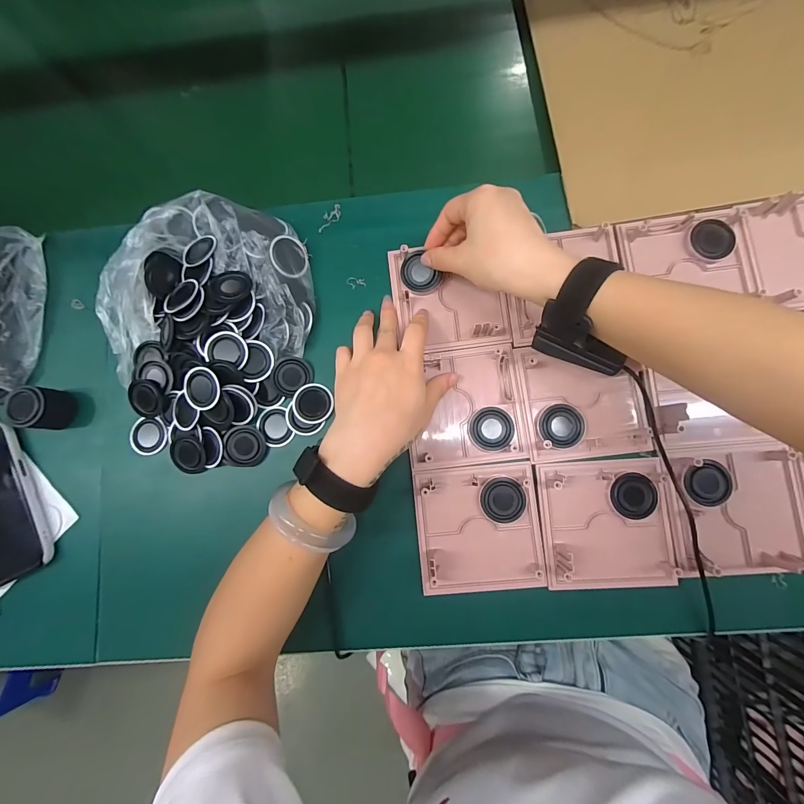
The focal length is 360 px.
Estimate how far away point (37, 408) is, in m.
0.331
